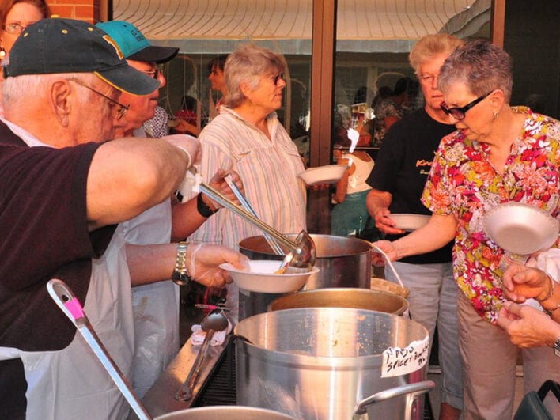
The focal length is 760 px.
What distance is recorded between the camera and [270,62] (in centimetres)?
358

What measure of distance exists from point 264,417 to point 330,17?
11.3 ft

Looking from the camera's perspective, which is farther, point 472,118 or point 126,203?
point 472,118

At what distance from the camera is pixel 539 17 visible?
4831mm

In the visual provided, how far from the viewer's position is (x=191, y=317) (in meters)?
4.76

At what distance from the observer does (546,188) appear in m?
2.79

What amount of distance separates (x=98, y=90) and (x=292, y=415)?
0.78m

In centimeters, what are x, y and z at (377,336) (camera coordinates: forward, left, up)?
(176, -23, -30)

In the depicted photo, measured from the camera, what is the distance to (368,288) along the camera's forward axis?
2.42 meters

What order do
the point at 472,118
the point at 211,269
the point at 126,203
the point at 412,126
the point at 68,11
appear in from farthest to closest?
the point at 68,11, the point at 412,126, the point at 472,118, the point at 211,269, the point at 126,203

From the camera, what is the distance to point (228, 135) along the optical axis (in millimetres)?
3470

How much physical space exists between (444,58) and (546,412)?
84.1 inches

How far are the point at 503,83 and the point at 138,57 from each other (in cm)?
132

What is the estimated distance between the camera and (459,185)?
294 cm

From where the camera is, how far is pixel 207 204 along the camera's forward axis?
2493 millimetres

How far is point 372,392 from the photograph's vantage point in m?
1.38

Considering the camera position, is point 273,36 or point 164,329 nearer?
point 164,329

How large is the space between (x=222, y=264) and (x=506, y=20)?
128 inches

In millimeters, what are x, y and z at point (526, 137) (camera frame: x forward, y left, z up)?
(2828, -924, 273)

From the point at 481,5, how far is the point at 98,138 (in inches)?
130

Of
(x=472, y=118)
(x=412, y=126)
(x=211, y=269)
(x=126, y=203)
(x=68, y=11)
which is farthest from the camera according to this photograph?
(x=68, y=11)

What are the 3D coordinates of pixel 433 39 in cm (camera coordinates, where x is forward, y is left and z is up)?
(348, -71, 79)

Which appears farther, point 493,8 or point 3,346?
point 493,8
